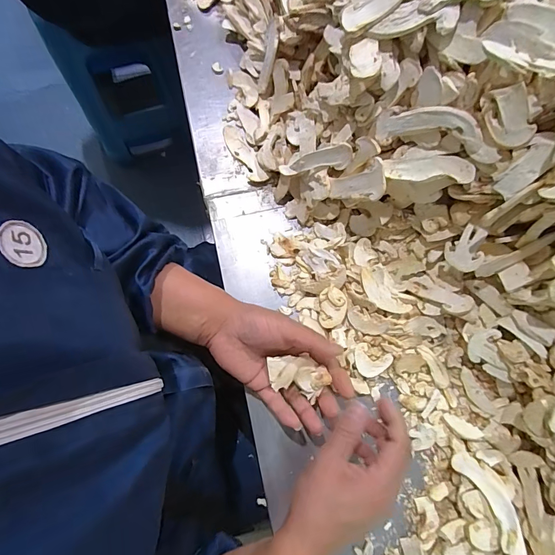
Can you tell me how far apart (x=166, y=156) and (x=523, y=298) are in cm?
121.5

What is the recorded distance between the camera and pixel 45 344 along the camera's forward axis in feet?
0.687

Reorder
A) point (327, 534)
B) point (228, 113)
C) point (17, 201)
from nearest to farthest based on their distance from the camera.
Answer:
point (17, 201) < point (327, 534) < point (228, 113)

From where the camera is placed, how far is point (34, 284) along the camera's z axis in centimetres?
22.3

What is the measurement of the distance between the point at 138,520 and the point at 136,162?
4.199 feet

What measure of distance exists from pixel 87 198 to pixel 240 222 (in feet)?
0.567

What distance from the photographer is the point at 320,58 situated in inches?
16.86

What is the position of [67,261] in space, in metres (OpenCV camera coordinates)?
(-0.147, -0.011, 0.252)

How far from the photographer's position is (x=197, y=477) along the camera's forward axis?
0.391m

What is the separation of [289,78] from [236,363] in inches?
14.04

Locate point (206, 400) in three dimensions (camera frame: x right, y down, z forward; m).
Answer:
(-0.074, 0.130, 0.378)

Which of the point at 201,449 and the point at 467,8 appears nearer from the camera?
the point at 467,8

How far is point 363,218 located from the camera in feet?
1.404

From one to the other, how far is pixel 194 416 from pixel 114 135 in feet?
3.639

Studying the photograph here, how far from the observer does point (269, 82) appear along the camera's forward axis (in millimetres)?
465

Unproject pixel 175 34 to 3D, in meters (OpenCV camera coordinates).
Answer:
(-0.146, -0.347, 0.512)

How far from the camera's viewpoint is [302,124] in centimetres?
41.5

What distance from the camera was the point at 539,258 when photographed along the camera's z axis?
0.366 m

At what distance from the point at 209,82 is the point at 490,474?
580 mm

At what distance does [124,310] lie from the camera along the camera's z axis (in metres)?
0.278

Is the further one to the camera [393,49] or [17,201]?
[393,49]

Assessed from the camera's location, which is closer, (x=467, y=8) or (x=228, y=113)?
(x=467, y=8)

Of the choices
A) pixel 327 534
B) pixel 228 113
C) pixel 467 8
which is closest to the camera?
pixel 327 534
